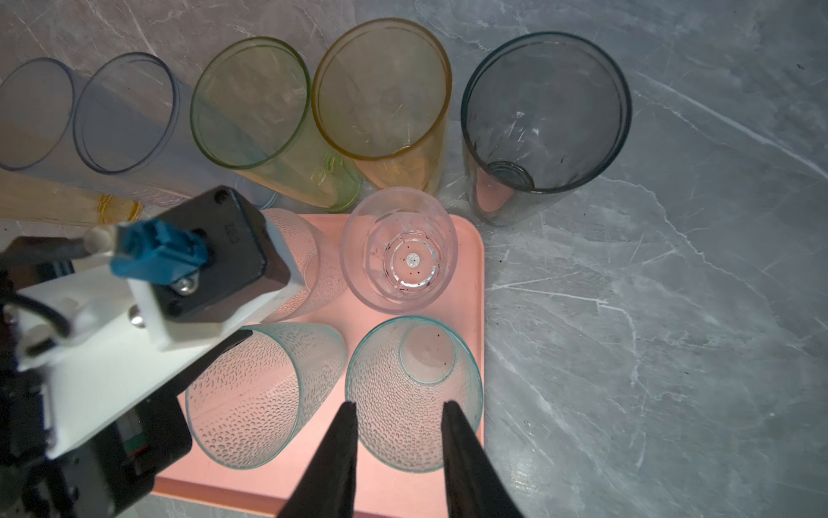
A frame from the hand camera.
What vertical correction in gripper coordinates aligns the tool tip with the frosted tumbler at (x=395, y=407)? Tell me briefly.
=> Shift 62mm down.
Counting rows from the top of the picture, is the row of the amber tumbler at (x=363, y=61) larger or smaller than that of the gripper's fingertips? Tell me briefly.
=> The row number is smaller for the amber tumbler at (x=363, y=61).
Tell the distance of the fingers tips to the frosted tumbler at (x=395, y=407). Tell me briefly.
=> 81mm away.
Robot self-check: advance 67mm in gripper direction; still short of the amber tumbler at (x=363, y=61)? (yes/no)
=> Yes.
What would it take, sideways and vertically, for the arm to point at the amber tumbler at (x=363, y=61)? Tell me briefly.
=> The offset is 28mm to the left and 107mm up.
